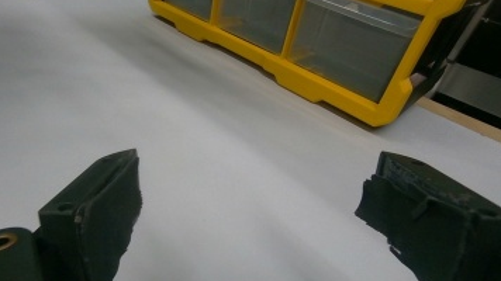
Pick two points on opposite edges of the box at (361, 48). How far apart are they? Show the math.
Real span ≈ 10.9 cm
Endpoints: (297, 28), (400, 60)
Span in the image = √((400 - 297)² + (60 - 28)²) = 108 px
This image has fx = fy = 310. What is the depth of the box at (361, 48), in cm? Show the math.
Distance = focal length · real span / span in the image = 310 · 10.9 / 108 = 31.3 cm
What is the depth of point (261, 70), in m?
0.38
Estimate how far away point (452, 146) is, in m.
0.30
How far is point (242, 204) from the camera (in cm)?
20.5
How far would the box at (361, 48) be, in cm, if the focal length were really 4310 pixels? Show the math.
Distance = focal length · real span / span in the image = 4310 · 10.9 / 108 = 435.0 cm
